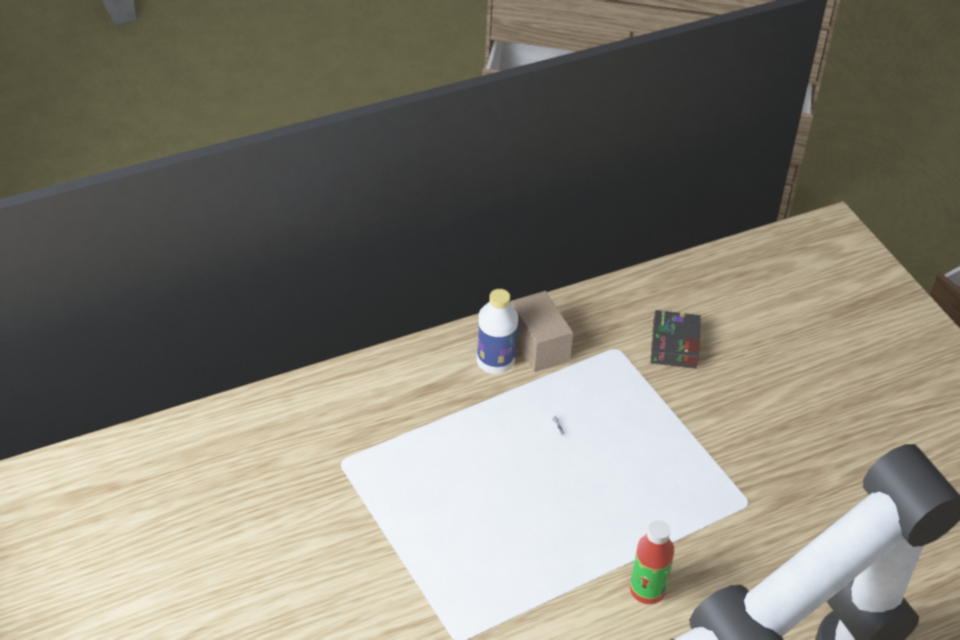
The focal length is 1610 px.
(1) Measure how far pixel column 762, row 530 and the box at column 675, row 339 are from each other.
Solution: 0.37 meters.
(2) The box at column 675, row 339 and the bottle at column 652, row 564: which one is nearer to the camera?
Solution: The bottle.
(3) distance pixel column 757, row 587 and pixel column 895, row 497
Solution: 0.20 meters.
(4) Where along the depth axis is pixel column 757, row 587, counting from the camera?
Solution: 1.95 meters.
